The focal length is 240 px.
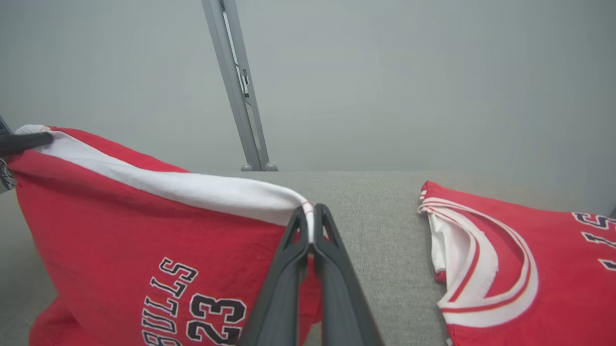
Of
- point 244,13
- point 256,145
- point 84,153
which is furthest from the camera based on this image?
point 256,145

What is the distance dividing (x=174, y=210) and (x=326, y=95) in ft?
1.734

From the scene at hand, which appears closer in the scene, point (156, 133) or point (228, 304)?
point (228, 304)

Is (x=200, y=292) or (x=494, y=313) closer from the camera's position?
(x=200, y=292)

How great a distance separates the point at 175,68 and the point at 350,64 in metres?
0.447

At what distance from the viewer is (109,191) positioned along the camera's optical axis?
0.151 metres

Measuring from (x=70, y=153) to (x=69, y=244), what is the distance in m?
0.081

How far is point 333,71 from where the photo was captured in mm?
552

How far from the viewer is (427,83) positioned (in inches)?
20.64

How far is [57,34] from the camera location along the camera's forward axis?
61.0cm

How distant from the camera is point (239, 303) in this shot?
0.414ft

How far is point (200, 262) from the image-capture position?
0.129 m

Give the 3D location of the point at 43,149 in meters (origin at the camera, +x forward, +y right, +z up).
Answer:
(0.197, -0.231, 0.037)

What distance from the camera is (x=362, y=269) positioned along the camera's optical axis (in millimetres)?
212

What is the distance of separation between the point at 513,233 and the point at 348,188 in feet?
0.618

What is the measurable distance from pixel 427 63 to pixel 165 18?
0.609m

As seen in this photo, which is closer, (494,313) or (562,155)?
(494,313)

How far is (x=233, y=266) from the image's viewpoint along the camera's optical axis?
0.410ft

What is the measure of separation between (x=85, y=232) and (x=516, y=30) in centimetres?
71.1

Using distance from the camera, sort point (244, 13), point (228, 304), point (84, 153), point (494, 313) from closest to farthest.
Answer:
point (228, 304) < point (494, 313) < point (84, 153) < point (244, 13)

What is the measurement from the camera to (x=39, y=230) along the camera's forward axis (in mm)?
166

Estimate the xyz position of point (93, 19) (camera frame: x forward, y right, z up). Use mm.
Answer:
(572, -546, 440)

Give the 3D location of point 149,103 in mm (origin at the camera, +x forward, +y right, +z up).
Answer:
(680, -459, 257)
